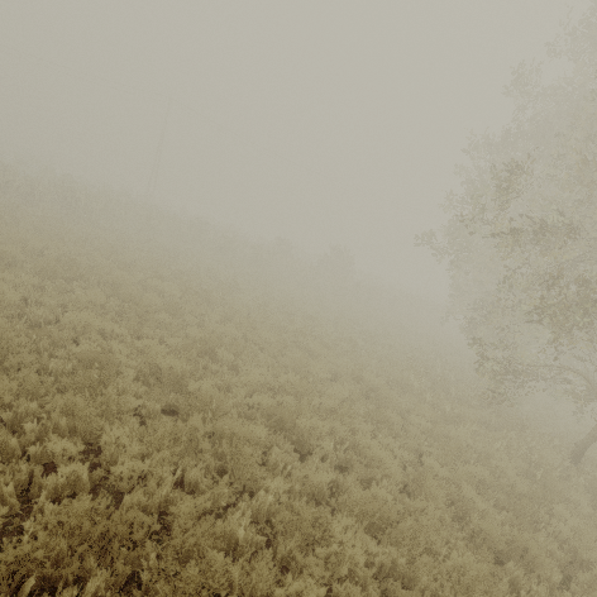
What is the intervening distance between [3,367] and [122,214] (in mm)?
21221

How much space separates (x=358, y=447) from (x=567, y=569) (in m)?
3.86

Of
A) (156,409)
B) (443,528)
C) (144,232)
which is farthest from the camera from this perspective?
(144,232)

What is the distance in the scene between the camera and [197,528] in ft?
13.2

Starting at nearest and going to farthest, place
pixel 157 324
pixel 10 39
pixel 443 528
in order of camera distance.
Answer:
pixel 443 528 < pixel 157 324 < pixel 10 39

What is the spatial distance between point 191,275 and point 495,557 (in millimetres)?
13818

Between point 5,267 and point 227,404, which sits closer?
point 227,404

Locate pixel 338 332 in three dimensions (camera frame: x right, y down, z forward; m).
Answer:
(1.66, 1.48, 17.07)

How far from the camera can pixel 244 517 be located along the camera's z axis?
4433mm

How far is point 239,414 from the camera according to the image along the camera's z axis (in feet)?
24.6

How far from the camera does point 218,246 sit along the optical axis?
28246mm

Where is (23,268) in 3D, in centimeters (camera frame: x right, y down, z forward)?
(-751, -77, 1097)

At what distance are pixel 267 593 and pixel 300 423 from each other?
336 centimetres

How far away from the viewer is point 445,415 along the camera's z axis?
36.5 feet

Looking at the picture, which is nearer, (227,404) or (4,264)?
(227,404)

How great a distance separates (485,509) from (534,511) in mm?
1272

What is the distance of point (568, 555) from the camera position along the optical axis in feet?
20.4

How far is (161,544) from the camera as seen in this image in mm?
4330

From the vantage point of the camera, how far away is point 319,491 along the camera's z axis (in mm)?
6110

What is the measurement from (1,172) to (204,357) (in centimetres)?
2013

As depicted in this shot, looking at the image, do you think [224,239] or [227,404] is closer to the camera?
[227,404]
